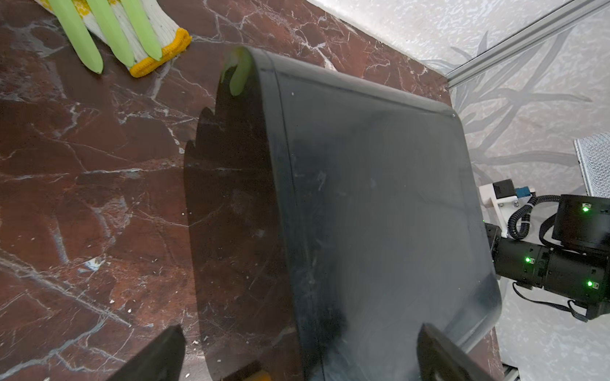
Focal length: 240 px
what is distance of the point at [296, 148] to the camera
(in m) 0.105 m.
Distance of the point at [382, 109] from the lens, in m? 0.149 m.
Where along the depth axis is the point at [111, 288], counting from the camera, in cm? 20.0 cm.
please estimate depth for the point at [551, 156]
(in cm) 57.3 cm.
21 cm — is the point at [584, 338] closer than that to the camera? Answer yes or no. No.
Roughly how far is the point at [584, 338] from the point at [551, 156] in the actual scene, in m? 0.368 m.
